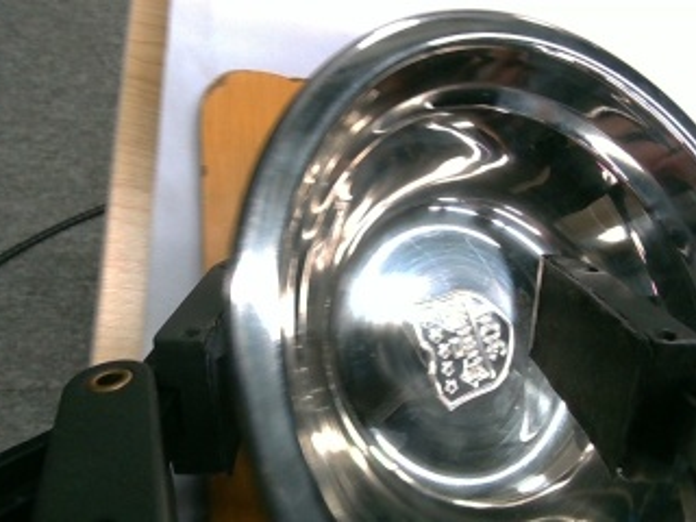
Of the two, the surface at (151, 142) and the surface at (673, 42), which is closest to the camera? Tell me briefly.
Pretty sure it's the surface at (151, 142).
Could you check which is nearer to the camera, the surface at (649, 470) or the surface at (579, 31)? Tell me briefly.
The closer one is the surface at (649, 470).
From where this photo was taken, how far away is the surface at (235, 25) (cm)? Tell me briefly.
14.4 centimeters or so.
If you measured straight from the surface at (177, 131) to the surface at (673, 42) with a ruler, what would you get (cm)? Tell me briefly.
Approximately 24.4 centimeters.
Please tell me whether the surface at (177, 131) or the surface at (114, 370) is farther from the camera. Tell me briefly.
It's the surface at (177, 131).
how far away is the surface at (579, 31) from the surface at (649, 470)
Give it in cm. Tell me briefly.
Straight line: 19.6 centimeters.
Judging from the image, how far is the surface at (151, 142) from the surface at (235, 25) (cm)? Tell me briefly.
Around 4.4 centimeters.
